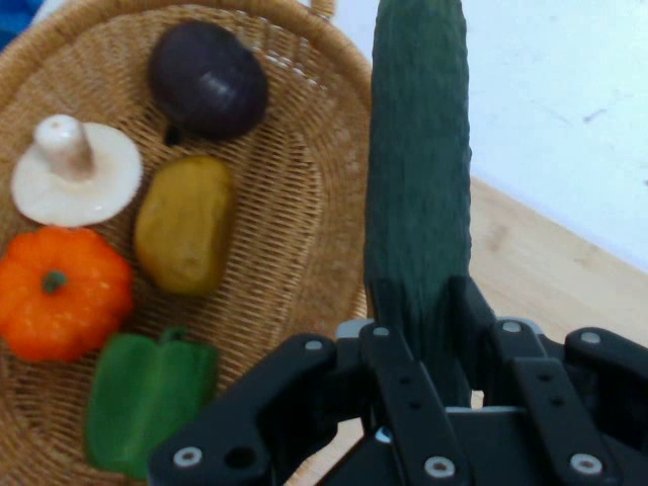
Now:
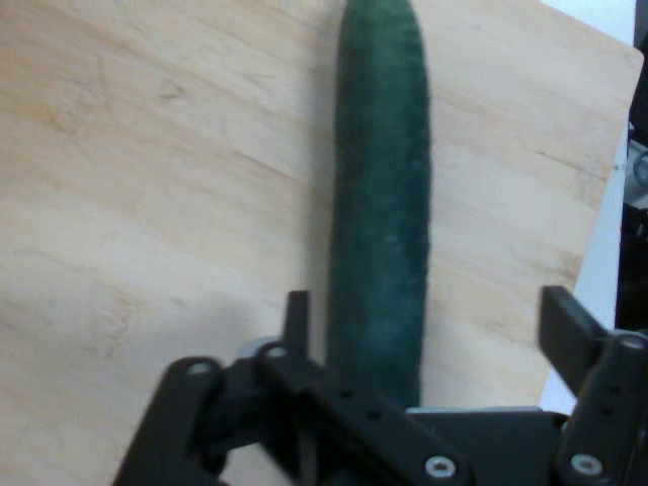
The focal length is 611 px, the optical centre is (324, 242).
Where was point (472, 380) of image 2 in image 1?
out of view
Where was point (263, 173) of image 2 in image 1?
hidden
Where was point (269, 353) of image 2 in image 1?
on the gripper
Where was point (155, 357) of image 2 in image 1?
out of view
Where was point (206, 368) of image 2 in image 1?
on the gripper
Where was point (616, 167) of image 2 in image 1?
out of view
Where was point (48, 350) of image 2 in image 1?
out of view
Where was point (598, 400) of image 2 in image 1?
on the gripper
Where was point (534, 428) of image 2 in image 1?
on the gripper
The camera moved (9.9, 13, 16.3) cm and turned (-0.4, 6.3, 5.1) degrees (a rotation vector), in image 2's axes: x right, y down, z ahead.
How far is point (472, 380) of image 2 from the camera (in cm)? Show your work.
Match in image 1: out of view, so can't triangulate
Estimated depth ≈ 24.6 cm
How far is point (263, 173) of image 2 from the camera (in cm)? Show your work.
Match in image 1: hidden, so can't triangulate
Estimated depth ≈ 25.8 cm
